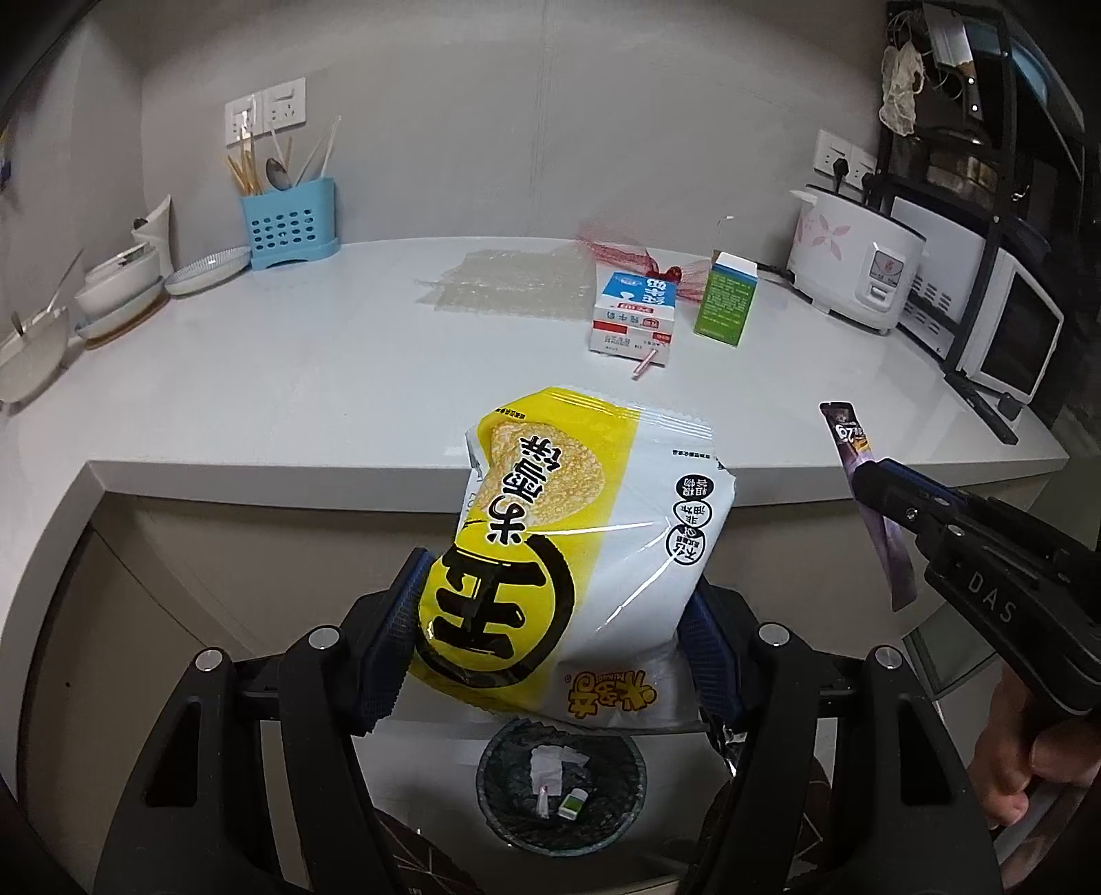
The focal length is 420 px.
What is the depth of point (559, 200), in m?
0.600
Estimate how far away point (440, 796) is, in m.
0.662
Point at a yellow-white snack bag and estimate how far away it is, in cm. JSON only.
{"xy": [578, 544], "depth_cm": 9.5}
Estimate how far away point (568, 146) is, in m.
0.539
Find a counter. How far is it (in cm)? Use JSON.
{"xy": [290, 385], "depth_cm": 28.1}
